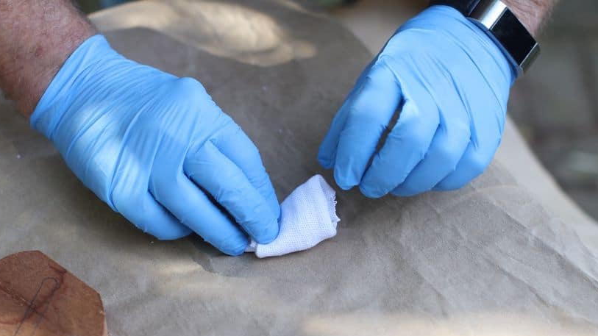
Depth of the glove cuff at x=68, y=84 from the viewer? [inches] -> 24.6 in
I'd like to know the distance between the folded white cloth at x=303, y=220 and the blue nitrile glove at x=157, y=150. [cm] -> 9.5 cm
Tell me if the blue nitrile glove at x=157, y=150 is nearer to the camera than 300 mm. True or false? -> False
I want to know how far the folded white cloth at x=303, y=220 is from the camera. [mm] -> 603 mm
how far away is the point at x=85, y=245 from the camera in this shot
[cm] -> 61.5 cm
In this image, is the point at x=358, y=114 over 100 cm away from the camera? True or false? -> False
